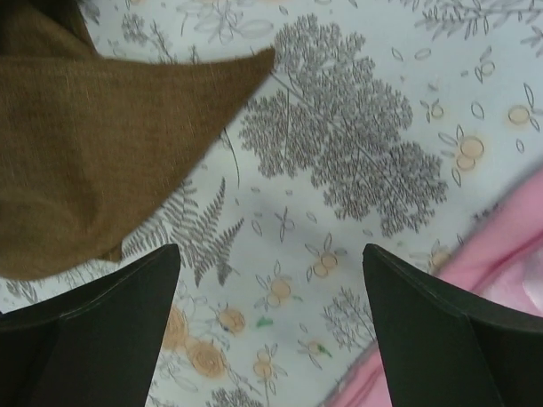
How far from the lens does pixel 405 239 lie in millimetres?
189

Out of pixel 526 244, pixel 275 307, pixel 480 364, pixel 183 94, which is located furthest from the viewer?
pixel 275 307

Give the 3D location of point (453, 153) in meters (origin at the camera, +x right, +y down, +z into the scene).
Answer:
(0.092, -0.025, 0.175)

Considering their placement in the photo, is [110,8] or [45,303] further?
[110,8]

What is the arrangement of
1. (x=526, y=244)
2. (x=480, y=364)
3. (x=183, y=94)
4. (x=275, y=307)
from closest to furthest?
1. (x=480, y=364)
2. (x=526, y=244)
3. (x=183, y=94)
4. (x=275, y=307)

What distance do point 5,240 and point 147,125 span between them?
0.129 m

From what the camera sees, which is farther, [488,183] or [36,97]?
[36,97]

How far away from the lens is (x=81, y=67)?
0.208 metres

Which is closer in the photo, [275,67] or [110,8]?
[275,67]

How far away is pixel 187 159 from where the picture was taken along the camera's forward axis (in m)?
0.208

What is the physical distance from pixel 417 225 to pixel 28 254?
25.1 cm

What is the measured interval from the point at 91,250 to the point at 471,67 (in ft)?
0.831

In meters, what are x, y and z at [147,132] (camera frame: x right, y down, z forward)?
(-0.075, -0.043, 0.212)

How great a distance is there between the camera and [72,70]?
8.14 inches

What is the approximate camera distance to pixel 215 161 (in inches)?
8.67

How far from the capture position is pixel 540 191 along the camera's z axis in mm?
155

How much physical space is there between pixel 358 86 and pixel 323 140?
3.4cm

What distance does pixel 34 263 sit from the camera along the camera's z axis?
0.239m

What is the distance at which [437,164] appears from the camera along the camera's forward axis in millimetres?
178

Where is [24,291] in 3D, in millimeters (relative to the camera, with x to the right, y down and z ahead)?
(-215, 76, 301)

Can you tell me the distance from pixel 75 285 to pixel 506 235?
11.73 inches

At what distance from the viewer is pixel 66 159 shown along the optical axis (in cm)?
22.0
